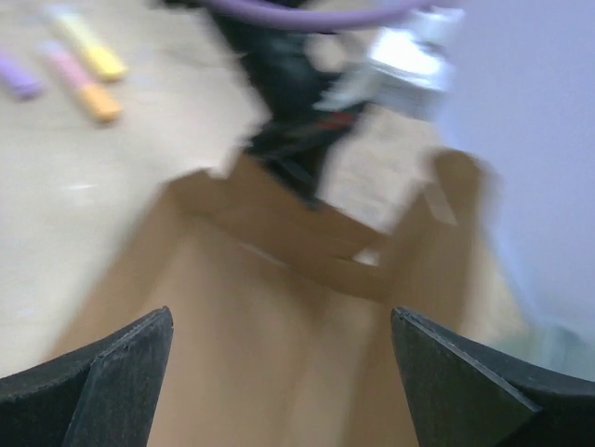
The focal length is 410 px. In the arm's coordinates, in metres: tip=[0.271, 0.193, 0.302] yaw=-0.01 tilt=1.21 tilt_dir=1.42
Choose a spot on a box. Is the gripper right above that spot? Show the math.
Box: pixel (284, 377)
Spot straight below the gripper: (179, 352)
Gap right in the picture ≈ 0.110 m
Gap up in the picture ≈ -0.022 m
Picture right, in the arm's axes = (cos(yaw), sin(yaw)) = (cos(-0.01), sin(-0.01)) = (1.000, -0.010)
Picture up, in the arm's axes = (-sin(yaw), cos(yaw)) = (0.010, 1.000)
Move = gap right * picture right + gap up * picture up = 0.110 * (1.000, -0.010) + (-0.022) * (0.010, 1.000) = (0.110, -0.023) m
Target = tip + move = (0.271, 0.193) + (0.110, -0.023) = (0.381, 0.170) m
Length of the move = sqrt(0.110^2 + (-0.023)^2) = 0.112 m
Lined up (within 0.02 m)? 0.112 >= 0.02, so no
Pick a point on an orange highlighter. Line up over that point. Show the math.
Orange highlighter: pixel (95, 98)
Spot straight below the gripper: (179, 352)
Gap right in the picture ≈ -0.120 m
Gap up in the picture ≈ 0.267 m
Picture right, in the arm's axes = (cos(yaw), sin(yaw)) = (cos(-0.01), sin(-0.01)) = (1.000, -0.010)
Picture up, in the arm's axes = (-sin(yaw), cos(yaw)) = (0.010, 1.000)
Move = gap right * picture right + gap up * picture up = -0.120 * (1.000, -0.010) + 0.267 * (0.010, 1.000) = (-0.117, 0.268) m
Target = tip + move = (0.271, 0.193) + (-0.117, 0.268) = (0.154, 0.461) m
Length of the move = sqrt((-0.117)^2 + 0.268^2) = 0.292 m
Lined up already (within 0.02 m)? 0.292 >= 0.02, so no
